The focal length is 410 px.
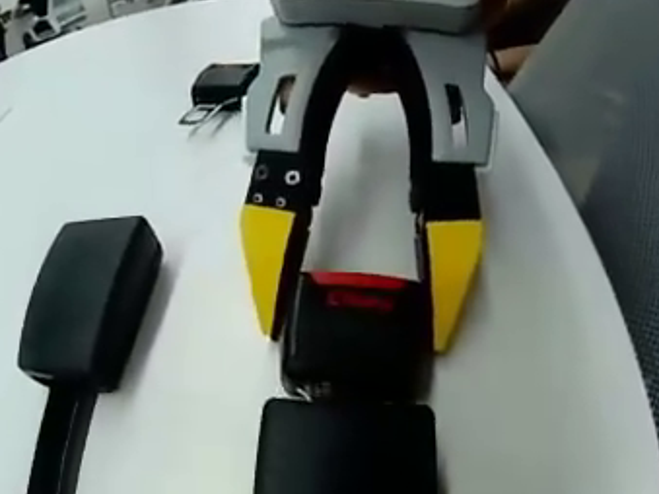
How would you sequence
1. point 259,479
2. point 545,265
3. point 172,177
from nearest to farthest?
point 259,479
point 545,265
point 172,177

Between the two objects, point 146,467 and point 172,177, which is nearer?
point 146,467

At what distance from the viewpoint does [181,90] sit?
33.0 centimetres

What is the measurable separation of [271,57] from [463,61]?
7.7 cm

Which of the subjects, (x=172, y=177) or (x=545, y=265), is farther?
(x=172, y=177)

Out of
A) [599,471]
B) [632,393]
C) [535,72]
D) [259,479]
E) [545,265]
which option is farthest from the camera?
[535,72]

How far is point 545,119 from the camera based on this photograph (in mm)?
297

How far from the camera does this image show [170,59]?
0.40 meters

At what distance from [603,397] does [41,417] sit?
238 millimetres

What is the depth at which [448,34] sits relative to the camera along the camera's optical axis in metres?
0.15

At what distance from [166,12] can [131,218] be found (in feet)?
2.15

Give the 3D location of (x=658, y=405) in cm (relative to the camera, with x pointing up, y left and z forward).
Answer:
(-6.4, -15.3, 13.5)

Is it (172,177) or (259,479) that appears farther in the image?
(172,177)

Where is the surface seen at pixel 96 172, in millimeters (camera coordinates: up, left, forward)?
(57, 156, 246)

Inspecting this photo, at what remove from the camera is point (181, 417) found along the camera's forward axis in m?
0.13

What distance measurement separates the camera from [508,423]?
13.3 centimetres

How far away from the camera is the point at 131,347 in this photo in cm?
15.1

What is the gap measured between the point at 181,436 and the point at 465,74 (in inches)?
6.82

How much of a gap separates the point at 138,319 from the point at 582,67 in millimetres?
340

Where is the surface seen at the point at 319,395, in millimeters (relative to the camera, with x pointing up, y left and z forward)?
(-49, 3, 130)

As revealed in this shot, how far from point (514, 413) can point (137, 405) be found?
0.14 metres

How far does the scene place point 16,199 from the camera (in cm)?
23.5

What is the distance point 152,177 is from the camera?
0.24 metres
